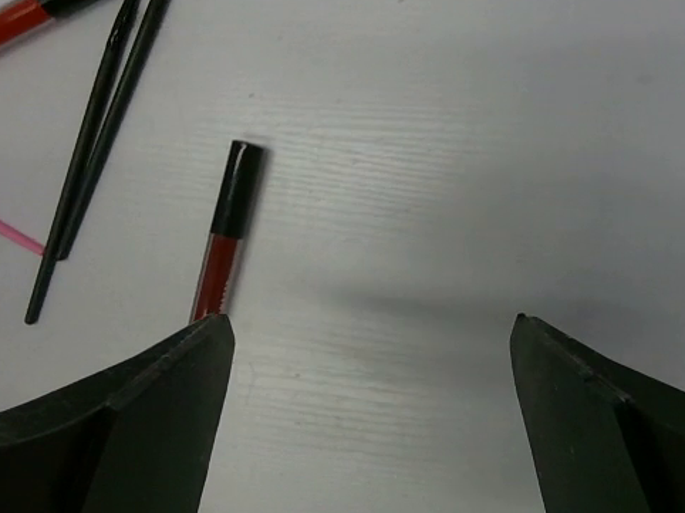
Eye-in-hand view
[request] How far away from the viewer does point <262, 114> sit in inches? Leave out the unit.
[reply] 9.0
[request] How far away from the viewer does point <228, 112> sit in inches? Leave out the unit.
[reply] 9.1
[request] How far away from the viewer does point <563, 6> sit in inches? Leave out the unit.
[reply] 8.1
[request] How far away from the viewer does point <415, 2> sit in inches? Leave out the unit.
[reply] 8.4
